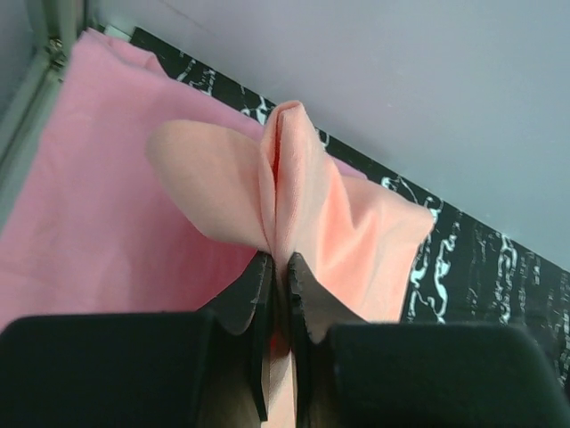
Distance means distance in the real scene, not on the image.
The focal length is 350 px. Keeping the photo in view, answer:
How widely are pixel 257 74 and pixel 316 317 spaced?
0.793 feet

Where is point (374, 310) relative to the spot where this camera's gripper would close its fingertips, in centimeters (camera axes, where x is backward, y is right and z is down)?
(-11.2, 6.8, 5.1)

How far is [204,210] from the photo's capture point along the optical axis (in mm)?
132

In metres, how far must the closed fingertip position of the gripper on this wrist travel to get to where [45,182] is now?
0.143

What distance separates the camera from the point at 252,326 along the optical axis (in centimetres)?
7.8

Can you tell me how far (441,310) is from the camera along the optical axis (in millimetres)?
390

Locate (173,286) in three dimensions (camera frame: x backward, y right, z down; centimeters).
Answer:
(-21.1, -6.9, 4.2)

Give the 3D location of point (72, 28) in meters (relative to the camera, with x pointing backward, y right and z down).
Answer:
(-0.230, -0.143, -0.126)

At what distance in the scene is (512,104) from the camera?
235 millimetres

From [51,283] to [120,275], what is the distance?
0.036 m

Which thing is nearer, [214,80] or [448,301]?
[214,80]

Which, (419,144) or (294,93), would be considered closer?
(294,93)

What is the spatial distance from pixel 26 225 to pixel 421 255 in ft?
1.158

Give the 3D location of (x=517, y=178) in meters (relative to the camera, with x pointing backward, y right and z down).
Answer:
(-0.327, 0.220, -0.037)

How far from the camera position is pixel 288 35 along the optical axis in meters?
0.227

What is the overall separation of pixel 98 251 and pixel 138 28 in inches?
6.68

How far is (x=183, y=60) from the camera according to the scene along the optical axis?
10.55 inches

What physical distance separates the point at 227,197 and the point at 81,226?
0.373 feet

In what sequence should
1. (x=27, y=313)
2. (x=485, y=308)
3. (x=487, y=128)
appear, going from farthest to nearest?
(x=485, y=308) > (x=487, y=128) > (x=27, y=313)

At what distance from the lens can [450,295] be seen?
1.314ft

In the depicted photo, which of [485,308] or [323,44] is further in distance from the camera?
[485,308]

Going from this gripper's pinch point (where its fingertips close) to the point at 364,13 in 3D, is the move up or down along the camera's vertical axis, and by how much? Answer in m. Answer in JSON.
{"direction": "up", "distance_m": 0.135}

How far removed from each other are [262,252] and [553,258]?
1.832 ft

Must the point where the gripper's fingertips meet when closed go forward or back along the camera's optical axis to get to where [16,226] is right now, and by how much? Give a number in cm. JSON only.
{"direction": "forward", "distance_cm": 3.6}

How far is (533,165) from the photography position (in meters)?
0.299

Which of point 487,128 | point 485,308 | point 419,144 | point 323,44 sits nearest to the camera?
point 323,44

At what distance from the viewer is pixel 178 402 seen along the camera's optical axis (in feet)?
0.117
